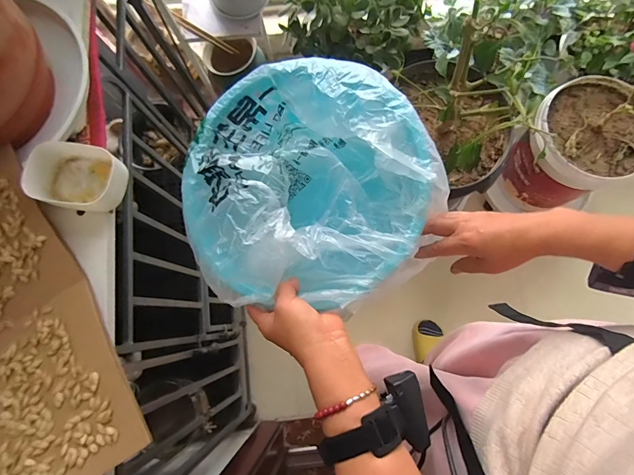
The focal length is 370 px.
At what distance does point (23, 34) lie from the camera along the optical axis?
445 mm

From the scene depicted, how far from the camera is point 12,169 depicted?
479mm

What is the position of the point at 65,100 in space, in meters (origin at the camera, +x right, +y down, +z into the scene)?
(-0.347, -0.190, 0.533)

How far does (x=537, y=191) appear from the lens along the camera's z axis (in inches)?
42.00

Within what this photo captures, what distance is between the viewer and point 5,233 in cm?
46.3

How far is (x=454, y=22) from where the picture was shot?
0.96 metres

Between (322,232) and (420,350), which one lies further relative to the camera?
(420,350)

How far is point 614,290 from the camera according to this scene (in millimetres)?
391

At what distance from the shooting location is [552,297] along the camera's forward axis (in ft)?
3.59

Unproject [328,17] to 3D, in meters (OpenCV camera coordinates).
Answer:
(0.030, -0.518, 0.863)

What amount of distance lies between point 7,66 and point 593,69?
1.36 m

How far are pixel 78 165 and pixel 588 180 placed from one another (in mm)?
1066

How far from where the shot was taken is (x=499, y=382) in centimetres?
39.0

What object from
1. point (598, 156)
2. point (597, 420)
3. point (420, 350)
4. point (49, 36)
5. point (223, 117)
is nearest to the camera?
point (597, 420)

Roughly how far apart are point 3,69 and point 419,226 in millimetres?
484

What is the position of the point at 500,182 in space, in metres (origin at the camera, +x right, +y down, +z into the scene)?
(0.605, -0.181, 1.170)

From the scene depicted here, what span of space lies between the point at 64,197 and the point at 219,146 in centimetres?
21.6

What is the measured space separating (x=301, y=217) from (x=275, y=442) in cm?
98.0

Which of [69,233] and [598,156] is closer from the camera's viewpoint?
[69,233]

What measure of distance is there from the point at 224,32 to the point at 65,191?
2.123 ft

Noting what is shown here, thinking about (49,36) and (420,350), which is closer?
(49,36)

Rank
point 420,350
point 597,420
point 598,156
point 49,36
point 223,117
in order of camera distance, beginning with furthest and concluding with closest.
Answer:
point 420,350, point 598,156, point 49,36, point 223,117, point 597,420

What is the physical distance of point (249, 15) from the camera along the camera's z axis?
919mm
